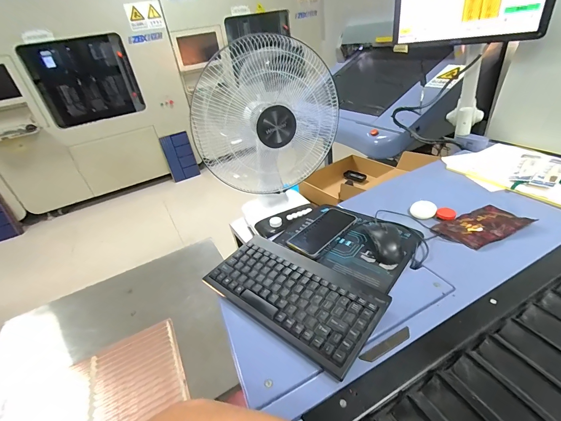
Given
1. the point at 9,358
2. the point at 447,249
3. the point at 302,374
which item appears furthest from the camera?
the point at 9,358

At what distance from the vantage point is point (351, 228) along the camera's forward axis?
0.620 metres

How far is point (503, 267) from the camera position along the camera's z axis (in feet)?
1.601

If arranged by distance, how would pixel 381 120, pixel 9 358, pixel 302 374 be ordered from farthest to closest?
pixel 381 120, pixel 9 358, pixel 302 374

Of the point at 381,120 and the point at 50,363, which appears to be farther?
the point at 381,120

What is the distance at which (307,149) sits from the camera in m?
1.007

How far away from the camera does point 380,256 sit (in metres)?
0.530

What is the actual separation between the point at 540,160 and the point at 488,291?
0.535 metres

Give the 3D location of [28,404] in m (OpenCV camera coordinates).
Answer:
(-0.608, 0.467, 0.689)

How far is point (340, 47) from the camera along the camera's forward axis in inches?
93.82

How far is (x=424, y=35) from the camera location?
84.6 centimetres

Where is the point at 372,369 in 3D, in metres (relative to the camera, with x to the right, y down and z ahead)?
(0.120, 0.207, 0.373)

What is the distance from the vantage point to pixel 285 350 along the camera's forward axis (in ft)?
1.303

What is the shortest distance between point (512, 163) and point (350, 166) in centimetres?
82.1

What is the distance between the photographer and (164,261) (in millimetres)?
1060

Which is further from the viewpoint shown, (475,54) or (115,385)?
(475,54)

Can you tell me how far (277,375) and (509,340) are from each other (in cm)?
31.8

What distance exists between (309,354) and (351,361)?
0.178 ft

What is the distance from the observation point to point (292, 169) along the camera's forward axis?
1.069 metres

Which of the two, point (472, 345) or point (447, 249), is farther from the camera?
point (447, 249)

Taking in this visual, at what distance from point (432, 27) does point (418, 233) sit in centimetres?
64.0

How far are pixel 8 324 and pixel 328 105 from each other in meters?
1.226

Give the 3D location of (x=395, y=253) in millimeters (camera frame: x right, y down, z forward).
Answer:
(213, 80, 532)
